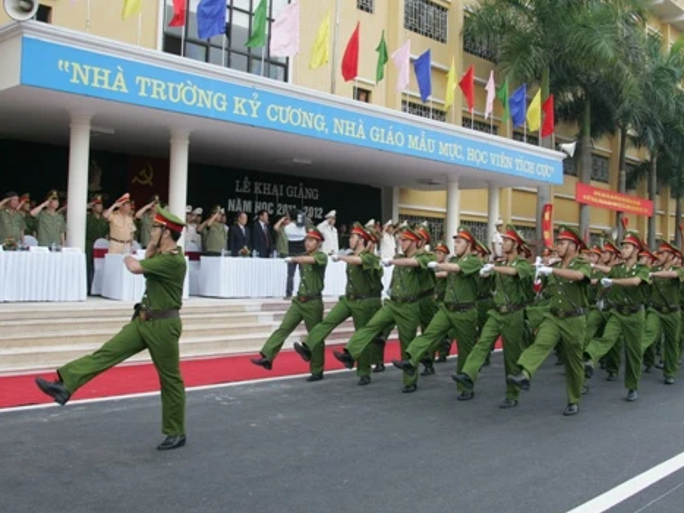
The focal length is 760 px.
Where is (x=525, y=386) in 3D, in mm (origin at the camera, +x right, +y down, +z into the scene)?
(1834, 1299, 7585)

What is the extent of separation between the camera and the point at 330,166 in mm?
18877

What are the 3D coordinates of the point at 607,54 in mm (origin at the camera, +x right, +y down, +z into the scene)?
(7302, -5552, 20580)

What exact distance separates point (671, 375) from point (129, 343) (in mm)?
7081

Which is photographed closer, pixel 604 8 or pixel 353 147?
pixel 353 147

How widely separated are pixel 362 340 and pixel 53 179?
10.00 m

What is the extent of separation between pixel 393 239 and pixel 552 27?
9165mm

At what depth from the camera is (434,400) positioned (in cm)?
830

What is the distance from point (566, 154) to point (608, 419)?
16.0 meters

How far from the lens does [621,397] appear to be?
8.74 m

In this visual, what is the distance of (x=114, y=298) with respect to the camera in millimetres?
12419

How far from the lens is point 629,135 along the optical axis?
30234 millimetres

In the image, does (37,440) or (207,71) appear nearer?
(37,440)

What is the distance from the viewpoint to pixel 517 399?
27.0 ft

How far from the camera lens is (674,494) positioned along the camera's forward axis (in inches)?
197

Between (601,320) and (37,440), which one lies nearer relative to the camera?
(37,440)

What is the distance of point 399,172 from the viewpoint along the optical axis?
19.5m

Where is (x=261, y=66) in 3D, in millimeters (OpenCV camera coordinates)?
(-1968, -4652, 18828)

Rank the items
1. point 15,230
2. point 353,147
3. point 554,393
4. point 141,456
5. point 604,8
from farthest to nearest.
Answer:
point 604,8 → point 353,147 → point 15,230 → point 554,393 → point 141,456

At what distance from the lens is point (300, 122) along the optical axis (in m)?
14.4

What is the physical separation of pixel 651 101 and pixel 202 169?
1609cm

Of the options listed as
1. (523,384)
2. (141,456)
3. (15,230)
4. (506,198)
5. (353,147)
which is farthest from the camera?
(506,198)

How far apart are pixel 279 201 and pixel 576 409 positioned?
528 inches
